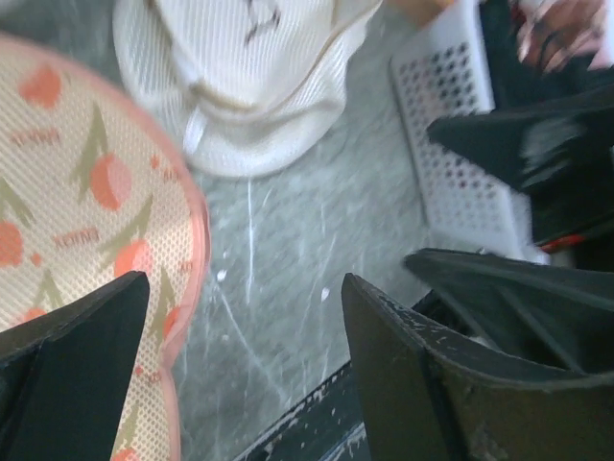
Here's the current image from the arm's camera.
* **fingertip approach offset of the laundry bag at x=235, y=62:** 17 centimetres
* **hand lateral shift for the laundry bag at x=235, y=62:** 1 centimetre left
